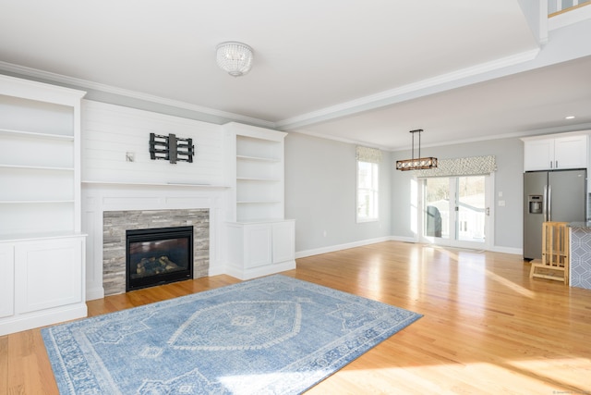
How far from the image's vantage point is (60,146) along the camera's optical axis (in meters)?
3.71

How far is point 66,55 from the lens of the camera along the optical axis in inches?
126

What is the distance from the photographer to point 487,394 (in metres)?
2.05

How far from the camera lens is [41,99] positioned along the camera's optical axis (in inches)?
128

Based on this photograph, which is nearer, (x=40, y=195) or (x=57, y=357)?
(x=57, y=357)

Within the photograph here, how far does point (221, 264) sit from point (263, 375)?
3.10 m

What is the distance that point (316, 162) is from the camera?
684 centimetres

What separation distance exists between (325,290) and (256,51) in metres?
2.99

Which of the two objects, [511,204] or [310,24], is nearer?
[310,24]

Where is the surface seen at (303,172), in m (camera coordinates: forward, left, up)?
(6.57, -0.16, 0.52)

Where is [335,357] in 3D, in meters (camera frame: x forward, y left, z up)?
(2.49, -0.32, -1.26)

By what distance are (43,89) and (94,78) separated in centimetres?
62

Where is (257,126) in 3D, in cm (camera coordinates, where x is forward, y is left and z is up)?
(580, 70, 131)

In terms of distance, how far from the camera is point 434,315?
3367mm

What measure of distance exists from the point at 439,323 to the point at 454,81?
2.60m

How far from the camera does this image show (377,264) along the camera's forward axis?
5902 millimetres

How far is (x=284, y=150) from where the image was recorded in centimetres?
620

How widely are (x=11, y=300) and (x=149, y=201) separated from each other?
72.1 inches

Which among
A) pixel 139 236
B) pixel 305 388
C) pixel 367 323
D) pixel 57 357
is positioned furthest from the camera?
pixel 139 236

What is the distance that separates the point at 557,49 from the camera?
282cm

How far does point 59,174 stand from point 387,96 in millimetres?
4122

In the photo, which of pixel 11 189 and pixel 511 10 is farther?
pixel 11 189

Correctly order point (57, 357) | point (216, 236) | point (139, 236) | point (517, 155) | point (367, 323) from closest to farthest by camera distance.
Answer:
point (57, 357) < point (367, 323) < point (139, 236) < point (216, 236) < point (517, 155)
